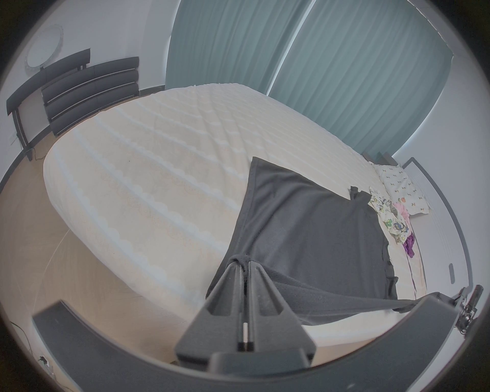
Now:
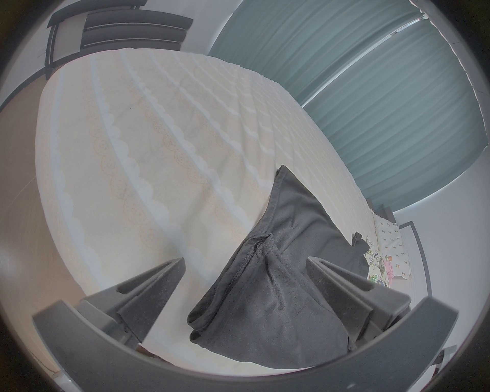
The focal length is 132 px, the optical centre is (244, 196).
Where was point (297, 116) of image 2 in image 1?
[262, 107]
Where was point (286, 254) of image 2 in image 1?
[274, 219]
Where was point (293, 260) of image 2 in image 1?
[283, 222]
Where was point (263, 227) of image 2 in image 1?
[247, 205]
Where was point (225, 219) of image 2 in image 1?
[220, 209]
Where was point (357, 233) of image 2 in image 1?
[352, 187]
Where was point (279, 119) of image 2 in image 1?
[244, 119]
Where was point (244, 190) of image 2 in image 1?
[227, 186]
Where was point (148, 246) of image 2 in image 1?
[175, 238]
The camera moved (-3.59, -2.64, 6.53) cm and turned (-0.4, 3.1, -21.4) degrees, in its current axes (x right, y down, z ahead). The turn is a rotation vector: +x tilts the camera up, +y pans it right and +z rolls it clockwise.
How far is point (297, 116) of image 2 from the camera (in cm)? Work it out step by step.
Same point in image 1: (262, 107)
Lens distortion: too large to triangulate
Estimated depth ≈ 64.4 cm
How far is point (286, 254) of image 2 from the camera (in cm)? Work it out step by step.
Same point in image 1: (274, 219)
Lens distortion: too large to triangulate
Estimated depth ≈ 17.6 cm
